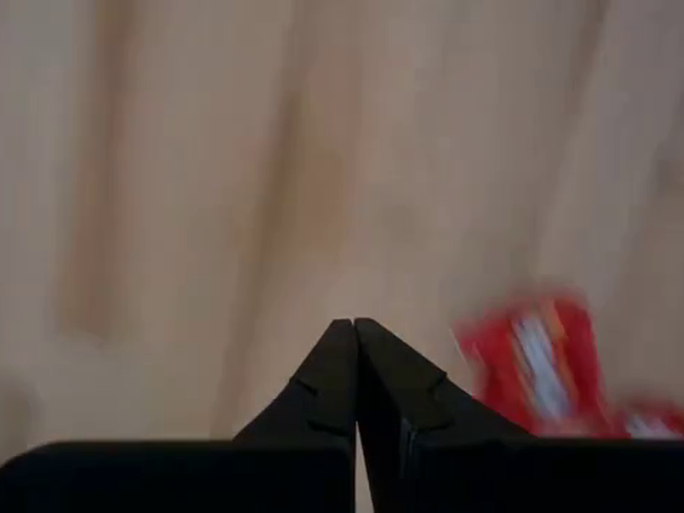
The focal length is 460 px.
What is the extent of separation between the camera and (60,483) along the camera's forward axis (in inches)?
1.36

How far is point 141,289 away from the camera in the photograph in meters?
0.21

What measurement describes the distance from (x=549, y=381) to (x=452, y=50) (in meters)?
0.17

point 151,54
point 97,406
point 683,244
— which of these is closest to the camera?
point 151,54

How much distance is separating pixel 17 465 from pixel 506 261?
0.746ft

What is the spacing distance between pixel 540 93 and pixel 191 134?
16.2cm

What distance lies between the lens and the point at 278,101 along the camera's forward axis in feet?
0.68

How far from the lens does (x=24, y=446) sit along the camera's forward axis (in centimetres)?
22.2

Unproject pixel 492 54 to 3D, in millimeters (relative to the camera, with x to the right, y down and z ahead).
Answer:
(68, -92, 216)

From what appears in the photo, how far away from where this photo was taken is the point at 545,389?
236 millimetres

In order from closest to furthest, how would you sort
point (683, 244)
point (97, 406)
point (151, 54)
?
point (151, 54), point (97, 406), point (683, 244)

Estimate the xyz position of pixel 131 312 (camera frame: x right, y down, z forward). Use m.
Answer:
(-0.103, 0.027, 0.217)

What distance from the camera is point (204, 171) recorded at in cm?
20.9

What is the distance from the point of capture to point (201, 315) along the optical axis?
221 millimetres

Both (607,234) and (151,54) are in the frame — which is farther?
(607,234)

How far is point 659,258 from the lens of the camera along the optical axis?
0.24 metres

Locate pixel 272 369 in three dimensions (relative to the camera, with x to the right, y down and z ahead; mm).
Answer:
(-35, 57, 230)

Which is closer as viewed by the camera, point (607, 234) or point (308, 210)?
point (308, 210)

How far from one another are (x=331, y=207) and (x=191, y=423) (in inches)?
5.18

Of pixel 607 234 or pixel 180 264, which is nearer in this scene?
pixel 180 264

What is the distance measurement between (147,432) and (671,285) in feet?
0.92

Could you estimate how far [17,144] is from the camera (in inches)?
7.75

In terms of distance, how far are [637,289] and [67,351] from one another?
0.29 meters
